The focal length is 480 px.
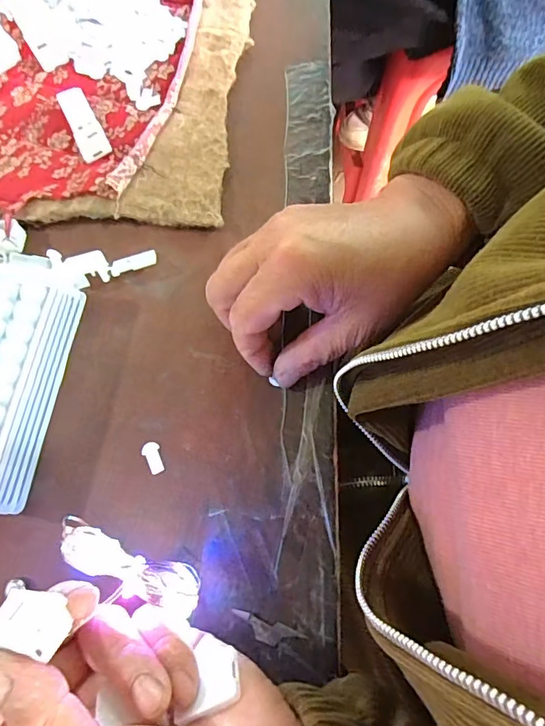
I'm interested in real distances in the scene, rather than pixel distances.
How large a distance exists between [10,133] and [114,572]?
11.81 inches

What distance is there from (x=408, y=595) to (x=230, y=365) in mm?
146

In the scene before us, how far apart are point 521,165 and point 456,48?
0.565 metres

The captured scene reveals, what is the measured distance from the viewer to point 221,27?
1.148 ft

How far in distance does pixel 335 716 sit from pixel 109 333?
0.222 meters

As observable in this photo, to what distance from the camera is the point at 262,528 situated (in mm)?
246

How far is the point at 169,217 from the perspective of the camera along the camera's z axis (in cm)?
30.1

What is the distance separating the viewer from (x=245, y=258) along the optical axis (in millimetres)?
233

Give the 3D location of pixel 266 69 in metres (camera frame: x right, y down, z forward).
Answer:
(-0.005, -0.215, 0.349)

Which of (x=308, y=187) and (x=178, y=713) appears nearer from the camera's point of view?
(x=178, y=713)

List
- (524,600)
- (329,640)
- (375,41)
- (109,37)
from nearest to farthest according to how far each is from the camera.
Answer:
(524,600)
(329,640)
(109,37)
(375,41)

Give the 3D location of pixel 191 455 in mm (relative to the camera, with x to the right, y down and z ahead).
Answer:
(-44, 51, 261)

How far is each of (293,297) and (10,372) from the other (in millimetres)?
154

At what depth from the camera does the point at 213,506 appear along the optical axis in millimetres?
251

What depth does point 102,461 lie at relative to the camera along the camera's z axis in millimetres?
261

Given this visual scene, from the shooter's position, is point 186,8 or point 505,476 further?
point 186,8

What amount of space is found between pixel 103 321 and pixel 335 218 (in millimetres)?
153

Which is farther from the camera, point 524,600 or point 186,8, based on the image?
point 186,8

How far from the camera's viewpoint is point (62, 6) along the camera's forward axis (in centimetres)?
35.0

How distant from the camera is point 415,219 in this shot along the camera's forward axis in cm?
22.3

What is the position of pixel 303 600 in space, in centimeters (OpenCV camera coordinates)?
(1.5, 11.7, 23.4)

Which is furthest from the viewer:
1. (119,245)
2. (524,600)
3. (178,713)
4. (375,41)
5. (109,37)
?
(375,41)

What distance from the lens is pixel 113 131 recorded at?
1.062 feet
